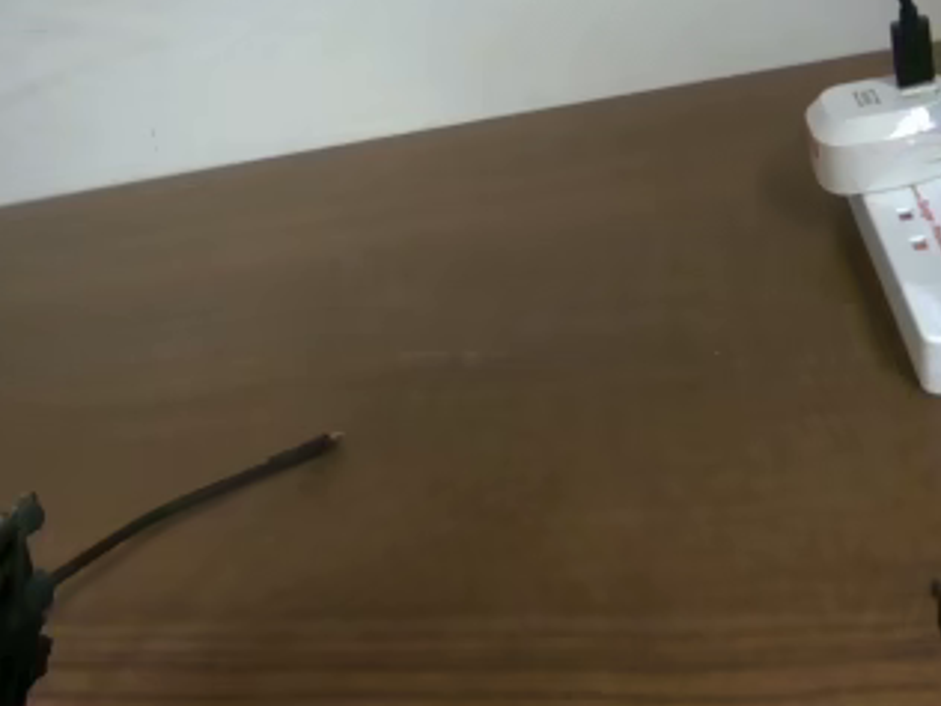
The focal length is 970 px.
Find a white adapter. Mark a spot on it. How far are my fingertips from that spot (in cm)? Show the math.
Where the fingertips would meet: at (501, 573), depth ≈ 9.5 cm
White adapter: at (891, 135), depth ≈ 39.4 cm
Ahead = object depth - fingertip depth = 39.4 - 9.5 = 29.9 cm
Right of the fingertips ≈ 15.9 cm
Down from the fingertips ≈ -6.8 cm
Straight-line distance = √(ahead² + right² + down²) = √(29.9² + 15.9² + (-6.8)²) = 34.5 cm
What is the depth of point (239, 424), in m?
0.42
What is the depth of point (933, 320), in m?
0.33
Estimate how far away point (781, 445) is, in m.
0.33
